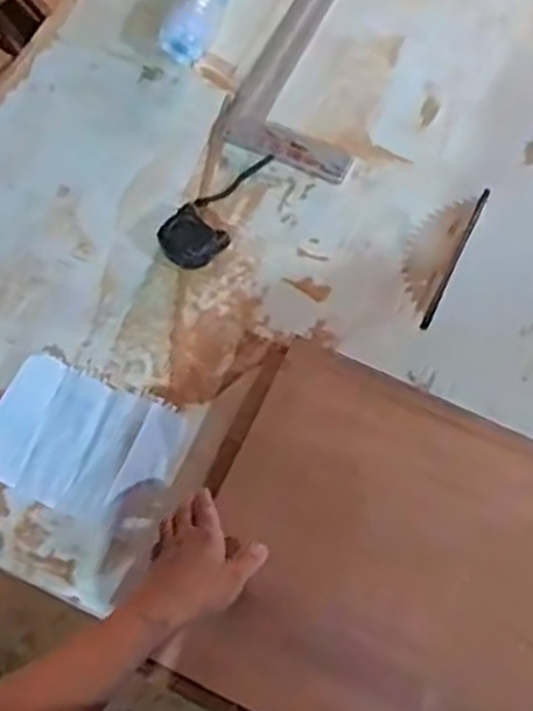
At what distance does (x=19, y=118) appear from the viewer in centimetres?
102.8

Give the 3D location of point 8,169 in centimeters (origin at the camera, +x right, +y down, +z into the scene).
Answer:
(-32.0, -23.1, 99.9)

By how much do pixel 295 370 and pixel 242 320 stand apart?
0.120 metres

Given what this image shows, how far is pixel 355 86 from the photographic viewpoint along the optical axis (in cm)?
103.0

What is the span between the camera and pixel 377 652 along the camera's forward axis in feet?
2.450

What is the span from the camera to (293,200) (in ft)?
3.193

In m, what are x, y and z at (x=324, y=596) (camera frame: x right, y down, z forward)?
(0.057, 0.234, 0.763)

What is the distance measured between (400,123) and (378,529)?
0.533 metres

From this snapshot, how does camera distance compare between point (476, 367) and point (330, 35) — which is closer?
point (476, 367)

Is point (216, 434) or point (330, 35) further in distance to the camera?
point (330, 35)

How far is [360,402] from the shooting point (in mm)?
805

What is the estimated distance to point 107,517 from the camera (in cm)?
83.0

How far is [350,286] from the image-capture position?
3.037 ft

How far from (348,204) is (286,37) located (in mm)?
270

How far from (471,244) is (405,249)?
0.081 meters

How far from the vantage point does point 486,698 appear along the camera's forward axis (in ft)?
2.328

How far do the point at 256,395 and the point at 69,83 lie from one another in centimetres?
51.6

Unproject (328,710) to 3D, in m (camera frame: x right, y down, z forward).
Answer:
(0.059, 0.335, 0.740)

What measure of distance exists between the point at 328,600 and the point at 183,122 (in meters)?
0.627

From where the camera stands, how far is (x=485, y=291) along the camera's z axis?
91.7 centimetres

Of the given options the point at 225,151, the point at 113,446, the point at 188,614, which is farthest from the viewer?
the point at 225,151

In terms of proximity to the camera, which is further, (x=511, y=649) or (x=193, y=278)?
(x=193, y=278)

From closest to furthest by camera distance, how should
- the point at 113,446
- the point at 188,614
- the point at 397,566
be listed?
the point at 188,614 < the point at 397,566 < the point at 113,446
